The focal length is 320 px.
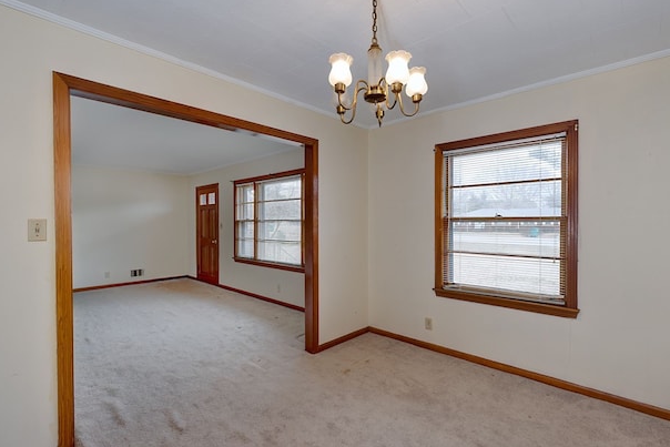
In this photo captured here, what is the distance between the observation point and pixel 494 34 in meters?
2.01

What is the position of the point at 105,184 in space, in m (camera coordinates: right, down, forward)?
(-4.74, -0.81, 6.79)

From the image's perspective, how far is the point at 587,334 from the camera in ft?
8.21

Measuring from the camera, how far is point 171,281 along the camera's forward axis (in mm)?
7443

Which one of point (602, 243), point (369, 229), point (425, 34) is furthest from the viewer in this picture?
point (369, 229)

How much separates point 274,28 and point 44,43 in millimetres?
1293

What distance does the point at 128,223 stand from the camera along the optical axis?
7.05 m

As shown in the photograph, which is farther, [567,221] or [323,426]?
[567,221]

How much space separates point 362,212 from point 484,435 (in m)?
2.46

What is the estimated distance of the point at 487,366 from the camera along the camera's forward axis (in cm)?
298

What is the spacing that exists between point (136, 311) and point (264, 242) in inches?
85.4

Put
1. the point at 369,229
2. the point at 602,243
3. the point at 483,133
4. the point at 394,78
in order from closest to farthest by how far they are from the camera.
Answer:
the point at 394,78, the point at 602,243, the point at 483,133, the point at 369,229

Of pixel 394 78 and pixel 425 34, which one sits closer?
pixel 394 78

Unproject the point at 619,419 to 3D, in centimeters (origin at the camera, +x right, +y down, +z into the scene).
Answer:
(197, 136, 218)

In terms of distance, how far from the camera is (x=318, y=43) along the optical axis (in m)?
2.13

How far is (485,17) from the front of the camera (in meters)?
1.84

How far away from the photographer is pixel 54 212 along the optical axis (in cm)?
189

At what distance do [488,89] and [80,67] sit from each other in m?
3.03

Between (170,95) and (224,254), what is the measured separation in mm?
4685

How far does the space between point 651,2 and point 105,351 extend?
5127 millimetres

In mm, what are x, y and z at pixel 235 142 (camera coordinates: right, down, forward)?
(-1430, -1172, 4692)

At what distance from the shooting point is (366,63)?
2.37 metres

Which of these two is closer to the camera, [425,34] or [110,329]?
[425,34]
